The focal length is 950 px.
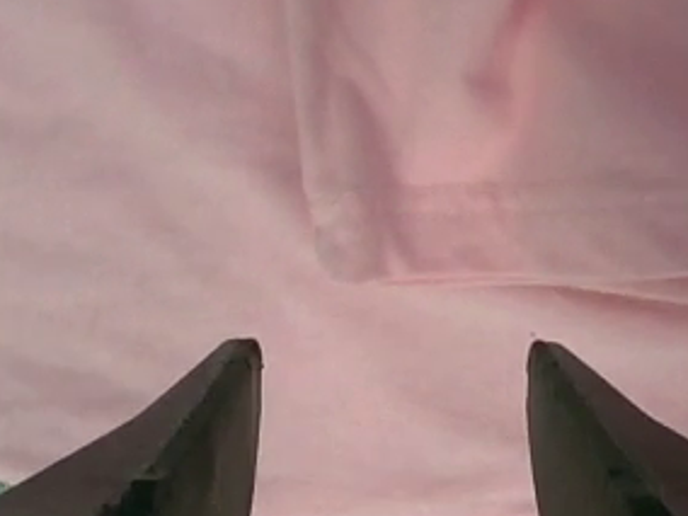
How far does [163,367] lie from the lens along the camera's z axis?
0.26m

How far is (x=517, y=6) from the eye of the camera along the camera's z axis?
0.673 ft

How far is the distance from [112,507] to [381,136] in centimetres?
14.9

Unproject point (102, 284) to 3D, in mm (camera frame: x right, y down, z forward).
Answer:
(-64, 7, 257)

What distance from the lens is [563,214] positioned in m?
0.22

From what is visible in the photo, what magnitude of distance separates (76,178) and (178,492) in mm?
167

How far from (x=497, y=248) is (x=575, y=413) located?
0.382 feet

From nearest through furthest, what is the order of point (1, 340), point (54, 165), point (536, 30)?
1. point (536, 30)
2. point (54, 165)
3. point (1, 340)

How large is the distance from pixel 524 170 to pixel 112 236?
10.8 centimetres

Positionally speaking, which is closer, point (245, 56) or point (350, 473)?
point (245, 56)

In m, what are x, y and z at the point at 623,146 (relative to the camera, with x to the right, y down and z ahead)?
(0.063, -0.025, 0.211)

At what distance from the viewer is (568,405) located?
115 millimetres

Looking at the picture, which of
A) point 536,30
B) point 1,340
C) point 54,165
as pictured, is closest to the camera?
point 536,30

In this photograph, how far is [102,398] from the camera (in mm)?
272

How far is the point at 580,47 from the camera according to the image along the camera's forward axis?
0.20m

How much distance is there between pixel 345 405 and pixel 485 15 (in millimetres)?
108

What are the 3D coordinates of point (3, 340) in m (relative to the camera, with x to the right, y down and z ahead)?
(-0.096, 0.023, 0.273)

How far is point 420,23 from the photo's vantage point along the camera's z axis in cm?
21.1

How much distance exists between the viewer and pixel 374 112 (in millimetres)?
222

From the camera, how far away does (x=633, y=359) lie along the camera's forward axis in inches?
9.09

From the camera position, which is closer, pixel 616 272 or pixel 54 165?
pixel 616 272

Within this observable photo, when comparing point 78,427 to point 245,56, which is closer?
point 245,56

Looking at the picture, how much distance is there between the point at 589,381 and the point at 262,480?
0.16 meters
